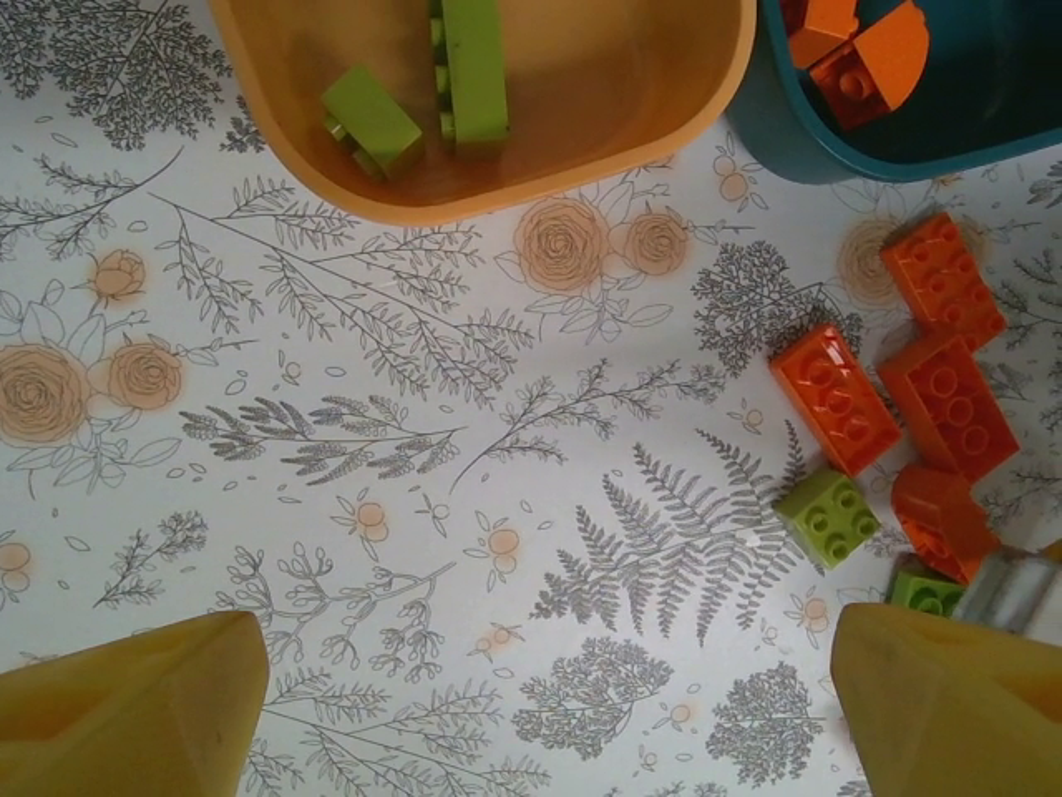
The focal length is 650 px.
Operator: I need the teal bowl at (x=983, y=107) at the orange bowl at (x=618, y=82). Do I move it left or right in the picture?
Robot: Left.
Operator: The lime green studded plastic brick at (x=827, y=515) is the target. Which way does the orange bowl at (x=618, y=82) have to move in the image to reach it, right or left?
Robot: Right.
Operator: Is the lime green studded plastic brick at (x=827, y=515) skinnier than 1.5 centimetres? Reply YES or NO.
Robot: NO.
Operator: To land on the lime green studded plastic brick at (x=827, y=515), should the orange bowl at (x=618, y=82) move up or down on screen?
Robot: Down.
